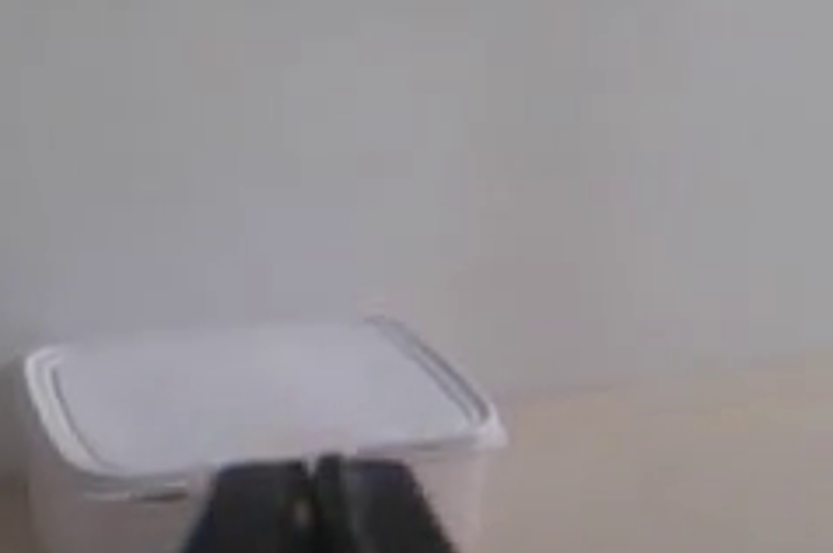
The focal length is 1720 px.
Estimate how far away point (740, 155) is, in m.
0.86
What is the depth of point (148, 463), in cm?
65.5
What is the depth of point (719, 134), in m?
0.85
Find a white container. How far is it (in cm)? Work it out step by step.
Pixel: (141, 414)
Edge pixels: (28, 486), (497, 423)
Size in pixels = √((497 - 28)² + (486 - 423)²) = 473 px
Physical size ≈ 19.1 cm
Depth = focal length × physical size / size in pixels = 1720 × 19.1 / 473 = 69.5 cm
